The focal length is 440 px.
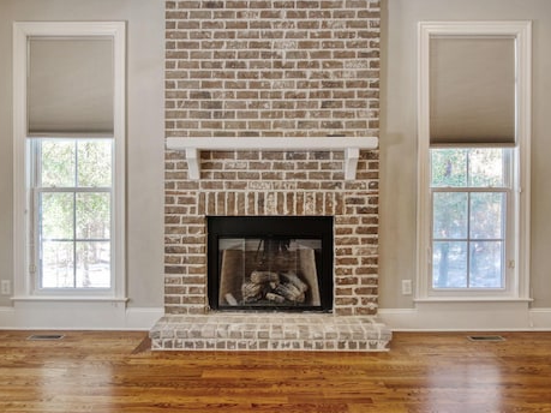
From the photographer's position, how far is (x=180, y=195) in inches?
137

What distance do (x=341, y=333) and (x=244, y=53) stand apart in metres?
2.22

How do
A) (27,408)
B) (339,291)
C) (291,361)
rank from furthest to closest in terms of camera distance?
1. (339,291)
2. (291,361)
3. (27,408)

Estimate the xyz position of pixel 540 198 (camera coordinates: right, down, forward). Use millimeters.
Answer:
(2137, -63, 3510)

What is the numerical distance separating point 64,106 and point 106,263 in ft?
4.31

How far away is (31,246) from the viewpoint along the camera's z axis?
3633 millimetres

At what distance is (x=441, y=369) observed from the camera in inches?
110

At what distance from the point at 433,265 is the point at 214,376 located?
1.96 metres

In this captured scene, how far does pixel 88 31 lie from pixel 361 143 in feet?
7.70

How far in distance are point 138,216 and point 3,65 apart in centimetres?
163

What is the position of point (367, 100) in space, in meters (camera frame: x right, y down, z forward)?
(0.72, -0.83, 3.42)

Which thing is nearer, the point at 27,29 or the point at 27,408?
the point at 27,408

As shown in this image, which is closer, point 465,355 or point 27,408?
point 27,408

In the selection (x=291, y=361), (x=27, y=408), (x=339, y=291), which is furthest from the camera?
(x=339, y=291)

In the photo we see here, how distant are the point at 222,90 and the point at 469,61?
199cm

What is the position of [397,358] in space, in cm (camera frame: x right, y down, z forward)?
(83, 102, 298)

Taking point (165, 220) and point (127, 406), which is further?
point (165, 220)

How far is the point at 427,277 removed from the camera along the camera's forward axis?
11.6 ft

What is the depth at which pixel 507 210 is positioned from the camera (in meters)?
3.57

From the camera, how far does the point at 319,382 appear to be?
2.59m

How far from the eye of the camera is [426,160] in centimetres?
350

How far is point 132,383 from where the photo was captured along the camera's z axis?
2599 mm

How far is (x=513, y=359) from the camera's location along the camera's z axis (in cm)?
295
